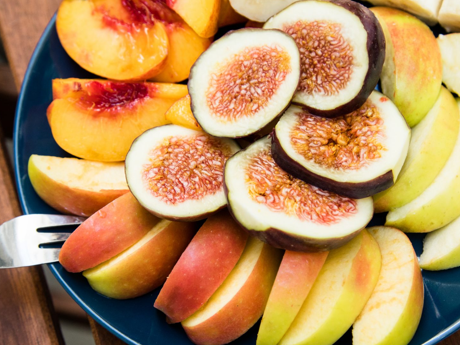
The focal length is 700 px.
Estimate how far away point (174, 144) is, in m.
0.290
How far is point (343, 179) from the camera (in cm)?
26.9
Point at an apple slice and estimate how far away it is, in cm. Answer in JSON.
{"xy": [390, 301], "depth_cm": 26.7}
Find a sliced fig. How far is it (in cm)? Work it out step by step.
Position in the image: (289, 203)
Edge pixels: (224, 174), (355, 235)
Apparent size = sqrt((355 - 224)^2 + (235 - 174)^2) = 145 px
True size ≈ 5.5 cm
Distance = focal length * true size / apparent size = 700 * 5.5 / 145 = 26.6 cm
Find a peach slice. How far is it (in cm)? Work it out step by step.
Position in the image: (106, 114)
Edge pixels: (51, 126), (186, 93)
Apparent size = sqrt((186 - 51)^2 + (126 - 93)^2) = 139 px
True size ≈ 6.0 cm
Distance = focal length * true size / apparent size = 700 * 6.0 / 139 = 30.2 cm
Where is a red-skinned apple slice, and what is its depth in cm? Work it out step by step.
Position in the image: (202, 267)
Edge pixels: (167, 321), (234, 221)
Apparent size = sqrt((234 - 167)^2 + (321 - 221)^2) = 120 px
True size ≈ 4.7 cm
Distance = focal length * true size / apparent size = 700 * 4.7 / 120 = 27.4 cm
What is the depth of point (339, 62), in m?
0.279
